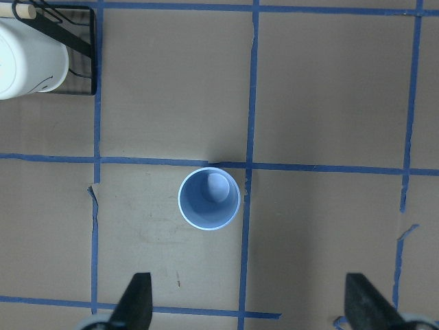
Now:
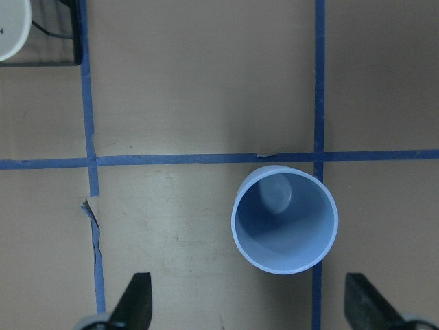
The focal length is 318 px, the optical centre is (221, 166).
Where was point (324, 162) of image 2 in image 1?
[252, 169]
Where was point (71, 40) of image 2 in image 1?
[90, 79]
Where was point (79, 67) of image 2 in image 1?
[94, 96]
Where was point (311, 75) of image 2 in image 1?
[245, 112]
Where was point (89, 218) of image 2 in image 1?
[92, 198]
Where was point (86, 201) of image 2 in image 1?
[90, 186]
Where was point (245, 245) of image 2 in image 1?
[188, 214]
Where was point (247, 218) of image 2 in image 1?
[198, 203]
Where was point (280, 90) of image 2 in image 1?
[225, 120]
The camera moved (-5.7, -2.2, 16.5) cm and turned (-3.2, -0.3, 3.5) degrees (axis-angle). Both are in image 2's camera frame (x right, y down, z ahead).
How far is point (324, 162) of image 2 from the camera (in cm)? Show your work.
Match in image 1: (252, 169)
Lens distortion: small
With the camera's turn undone = (252, 169) rotated by (3.2, 0.3, -3.5) degrees = (253, 149)
Disparity in x = 253 - 324 = -71 px
Pixels from centre = 253 - 221 = 32 px
Depth = (focal length · move right - pixels from centre · move ahead) / disparity = (318 · (-5.7) - 32 · 16.5) / (-71) = (-1812.6 - 528) / (-71) = -2340.6 / (-71) = 33.0 cm
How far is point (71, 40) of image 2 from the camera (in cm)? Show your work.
Match in image 1: (90, 79)
Lens distortion: small
With the camera's turn undone = (90, 79) rotated by (3.2, 0.3, -3.5) degrees = (84, 68)
Disparity in y = 68 - 40 = 28 px
Pixels from centre = 68 - 166 = -98 px
Depth = (focal length · move down - pixels from centre · move ahead) / disparity = (318 · (-2.2) - (-98) · 16.5) / 28 = (-699.6 - (-1617)) / 28 = 917.4 / 28 = 32.8 cm
